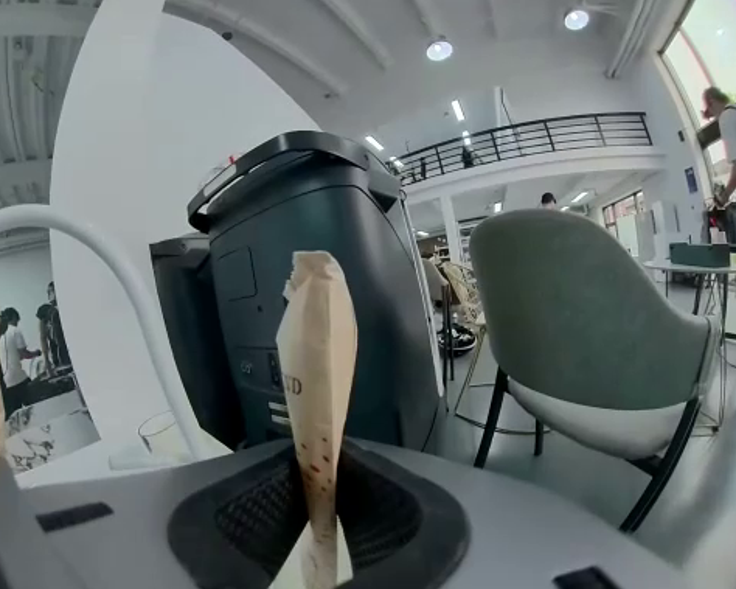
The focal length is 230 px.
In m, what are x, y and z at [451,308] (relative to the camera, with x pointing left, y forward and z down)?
(-0.483, 1.363, 0.076)

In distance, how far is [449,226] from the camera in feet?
16.91

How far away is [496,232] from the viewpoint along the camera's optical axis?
1.077 ft

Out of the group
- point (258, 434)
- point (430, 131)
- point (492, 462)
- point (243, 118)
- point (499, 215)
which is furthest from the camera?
point (430, 131)

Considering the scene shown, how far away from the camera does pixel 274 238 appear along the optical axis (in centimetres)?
46.9

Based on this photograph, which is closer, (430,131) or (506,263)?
(506,263)

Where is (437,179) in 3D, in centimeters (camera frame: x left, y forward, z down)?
(-157.1, 505.0, -254.0)

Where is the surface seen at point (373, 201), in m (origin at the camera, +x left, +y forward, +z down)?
(-0.014, 0.480, -0.193)

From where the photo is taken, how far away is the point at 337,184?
1.449ft

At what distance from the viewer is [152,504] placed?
1.13 inches

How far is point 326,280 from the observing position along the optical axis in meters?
0.07

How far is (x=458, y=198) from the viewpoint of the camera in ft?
17.03

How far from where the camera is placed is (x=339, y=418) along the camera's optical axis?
7.2cm

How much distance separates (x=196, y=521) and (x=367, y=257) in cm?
44.4

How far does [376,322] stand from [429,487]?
40.1cm

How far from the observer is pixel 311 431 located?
0.07 m

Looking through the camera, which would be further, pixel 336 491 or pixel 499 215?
pixel 499 215

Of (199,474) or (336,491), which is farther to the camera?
(336,491)

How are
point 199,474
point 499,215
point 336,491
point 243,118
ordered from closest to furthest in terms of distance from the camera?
point 199,474 → point 336,491 → point 499,215 → point 243,118

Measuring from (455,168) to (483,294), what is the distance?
18.492 ft

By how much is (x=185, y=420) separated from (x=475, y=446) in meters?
1.08

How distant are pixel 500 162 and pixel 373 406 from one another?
559.5cm

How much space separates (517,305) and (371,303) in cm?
24.9
